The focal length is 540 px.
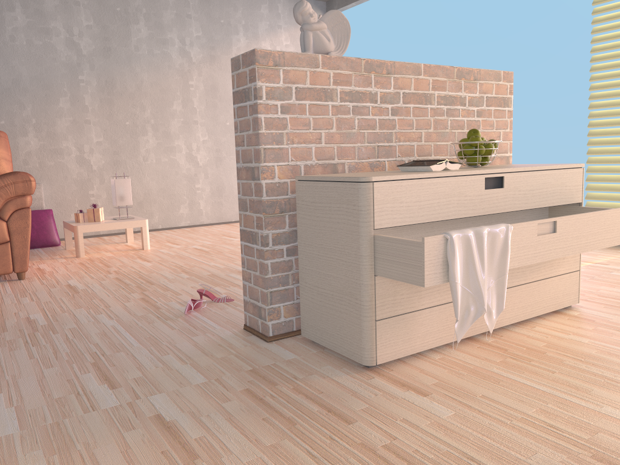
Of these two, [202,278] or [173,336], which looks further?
[202,278]

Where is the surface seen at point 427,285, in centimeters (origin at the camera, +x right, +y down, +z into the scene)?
(33, 15, 149)

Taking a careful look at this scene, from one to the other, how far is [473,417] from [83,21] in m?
4.91

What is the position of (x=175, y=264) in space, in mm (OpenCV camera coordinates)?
(-894, 216, 3581)

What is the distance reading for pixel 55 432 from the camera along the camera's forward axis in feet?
4.51

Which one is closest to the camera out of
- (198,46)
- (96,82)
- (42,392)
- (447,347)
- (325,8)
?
(42,392)

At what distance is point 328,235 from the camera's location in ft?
5.86

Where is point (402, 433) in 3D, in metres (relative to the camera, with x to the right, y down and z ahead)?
(0.23, 0.49, 1.31)

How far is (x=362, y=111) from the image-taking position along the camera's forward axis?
2137 mm

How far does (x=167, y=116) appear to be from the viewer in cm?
537

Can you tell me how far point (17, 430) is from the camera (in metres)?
1.39

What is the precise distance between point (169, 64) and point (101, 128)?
0.94 meters

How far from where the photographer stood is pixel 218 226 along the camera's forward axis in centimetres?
564

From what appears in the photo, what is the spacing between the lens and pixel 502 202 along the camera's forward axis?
1.95m

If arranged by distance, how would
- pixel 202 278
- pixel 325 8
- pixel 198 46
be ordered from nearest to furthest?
pixel 202 278
pixel 198 46
pixel 325 8

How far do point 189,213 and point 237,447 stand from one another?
4.51 m

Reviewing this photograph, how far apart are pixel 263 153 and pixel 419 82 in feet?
2.68

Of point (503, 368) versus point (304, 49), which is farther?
point (304, 49)

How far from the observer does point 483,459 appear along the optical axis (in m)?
1.19

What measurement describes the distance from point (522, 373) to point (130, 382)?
121 centimetres

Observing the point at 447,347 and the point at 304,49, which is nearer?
the point at 447,347

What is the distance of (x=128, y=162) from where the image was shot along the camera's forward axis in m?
5.21

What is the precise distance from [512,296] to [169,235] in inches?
145
